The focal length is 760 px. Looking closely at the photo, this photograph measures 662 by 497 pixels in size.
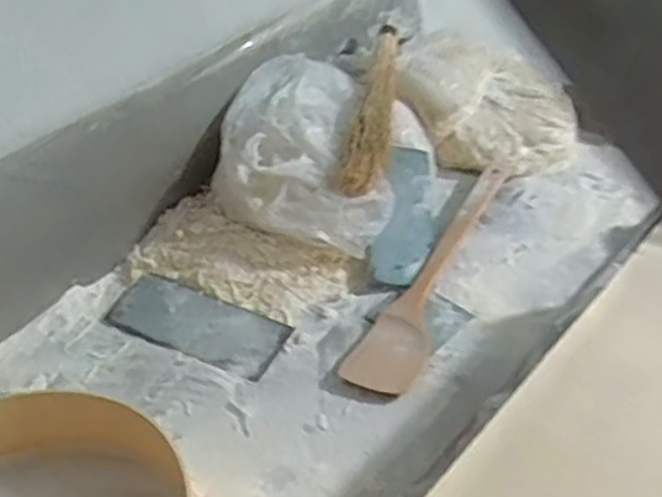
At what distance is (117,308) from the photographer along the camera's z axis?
842 mm

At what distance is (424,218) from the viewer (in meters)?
0.895

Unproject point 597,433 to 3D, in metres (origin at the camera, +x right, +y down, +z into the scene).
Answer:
(0.190, 0.132, 0.543)

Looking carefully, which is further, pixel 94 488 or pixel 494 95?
pixel 494 95

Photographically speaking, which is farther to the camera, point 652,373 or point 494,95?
point 494,95

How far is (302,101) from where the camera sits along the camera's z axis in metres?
0.880

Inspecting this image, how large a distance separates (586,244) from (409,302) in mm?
233

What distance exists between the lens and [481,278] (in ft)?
2.728

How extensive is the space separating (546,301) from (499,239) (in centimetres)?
12.0

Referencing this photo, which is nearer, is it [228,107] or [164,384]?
[164,384]

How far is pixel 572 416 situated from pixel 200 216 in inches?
19.54

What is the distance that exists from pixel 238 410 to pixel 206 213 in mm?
263

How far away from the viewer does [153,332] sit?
81.2cm

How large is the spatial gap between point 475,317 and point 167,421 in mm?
324

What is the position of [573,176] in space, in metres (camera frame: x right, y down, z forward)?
(0.307, -0.090, 0.964)

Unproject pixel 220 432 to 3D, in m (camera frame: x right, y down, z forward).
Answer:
(-0.102, 0.168, 0.699)

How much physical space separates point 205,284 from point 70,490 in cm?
28.1

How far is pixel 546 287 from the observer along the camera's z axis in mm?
826

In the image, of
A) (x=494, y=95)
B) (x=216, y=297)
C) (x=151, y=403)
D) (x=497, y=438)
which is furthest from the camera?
(x=494, y=95)

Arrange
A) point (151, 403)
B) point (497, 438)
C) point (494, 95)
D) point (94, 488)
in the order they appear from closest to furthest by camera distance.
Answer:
point (497, 438)
point (94, 488)
point (151, 403)
point (494, 95)

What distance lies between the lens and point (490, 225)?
921 millimetres

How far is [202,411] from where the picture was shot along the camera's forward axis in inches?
28.30

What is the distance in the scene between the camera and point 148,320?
82.3cm
